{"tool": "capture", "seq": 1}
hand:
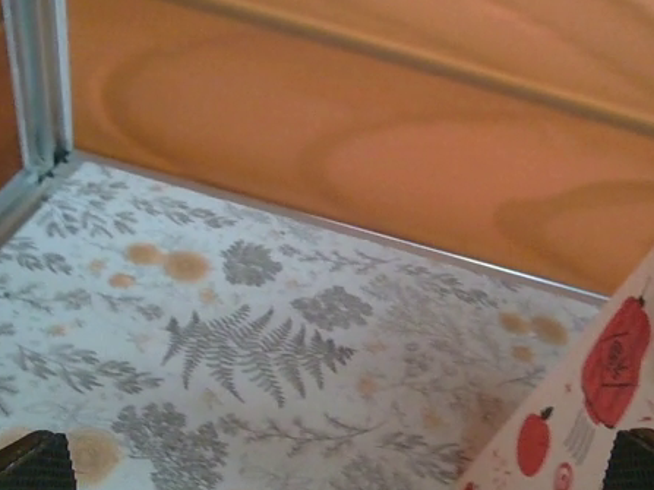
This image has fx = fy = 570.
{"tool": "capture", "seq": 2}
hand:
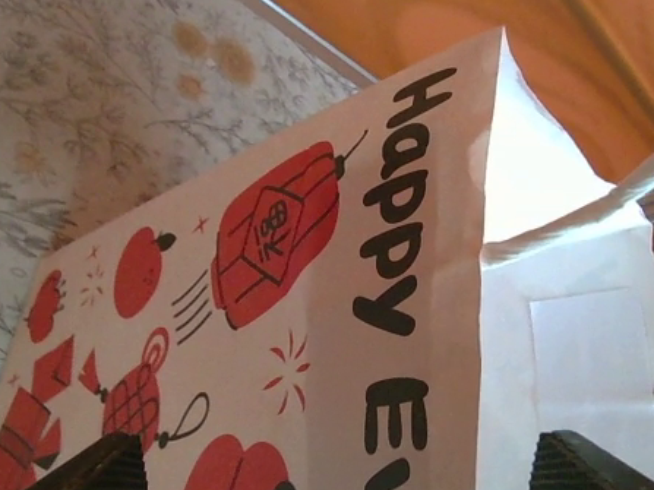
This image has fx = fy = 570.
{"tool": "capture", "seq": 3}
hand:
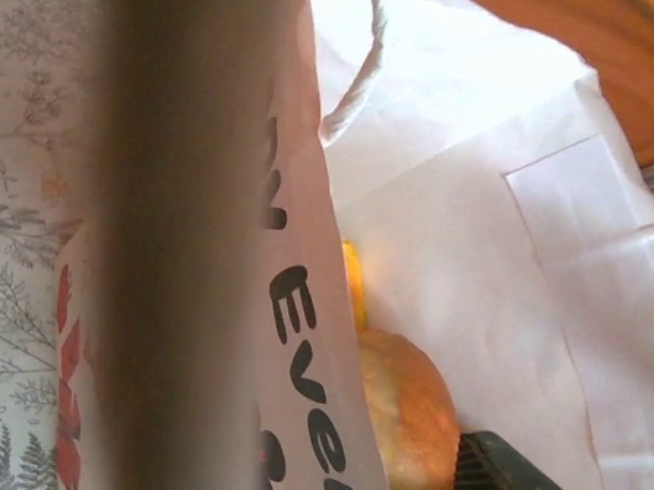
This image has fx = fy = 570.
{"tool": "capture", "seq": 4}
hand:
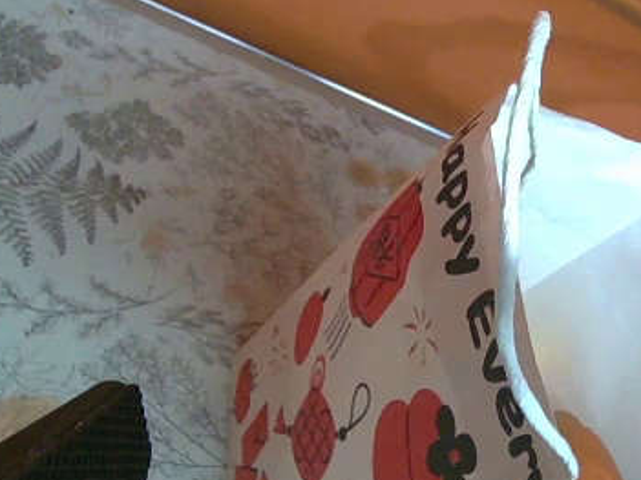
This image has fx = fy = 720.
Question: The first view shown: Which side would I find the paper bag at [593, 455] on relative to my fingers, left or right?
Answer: right

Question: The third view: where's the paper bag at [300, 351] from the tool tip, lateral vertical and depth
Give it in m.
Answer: left by 0.007 / up by 0.009 / forward by 0.018

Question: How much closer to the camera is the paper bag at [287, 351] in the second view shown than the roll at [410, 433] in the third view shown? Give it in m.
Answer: 0.059

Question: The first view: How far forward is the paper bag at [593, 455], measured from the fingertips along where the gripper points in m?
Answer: 0.120

